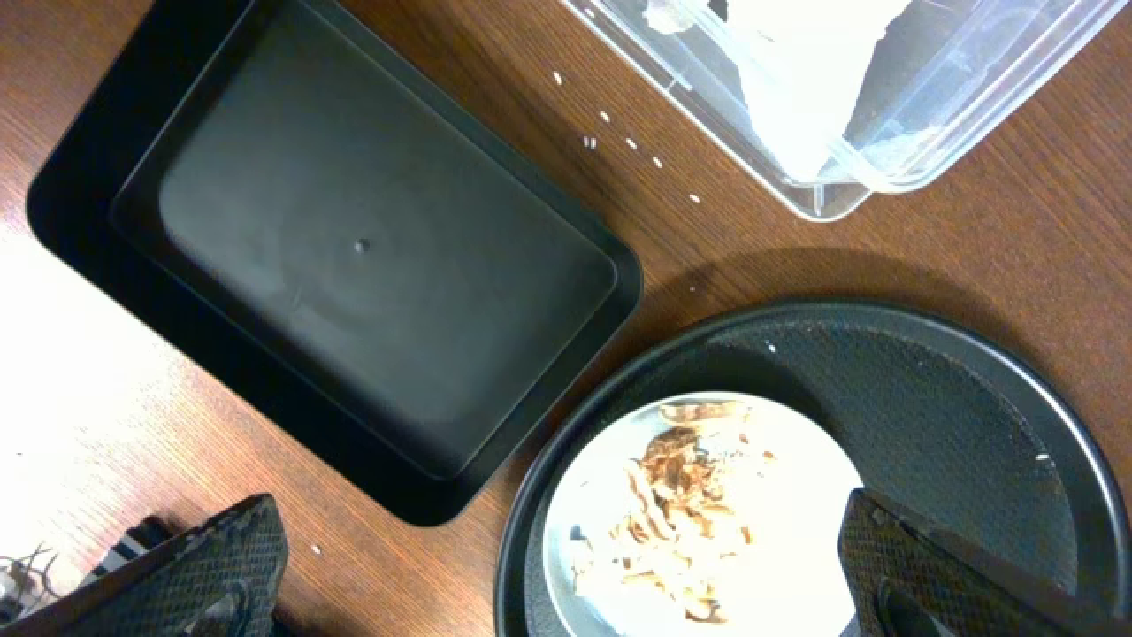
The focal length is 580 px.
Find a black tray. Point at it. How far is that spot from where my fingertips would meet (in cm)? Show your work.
Where the fingertips would meet: pixel (562, 523), depth: about 9.5 cm
Black tray: pixel (280, 197), depth: about 32.2 cm
Forward = object depth - fingertip depth = 32.2 - 9.5 = 22.7 cm
Right of the fingertips: about -16.1 cm
Down from the fingertips: about -10.3 cm
Straight-line distance = sqrt(forward^2 + right^2 + down^2) = sqrt(22.7^2 + (-16.1)^2 + (-10.3)^2) = 29.7 cm
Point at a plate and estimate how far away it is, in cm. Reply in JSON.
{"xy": [803, 483], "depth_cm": 33.2}
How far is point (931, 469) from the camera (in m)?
0.337
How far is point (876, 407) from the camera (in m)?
0.332
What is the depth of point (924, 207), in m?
0.320
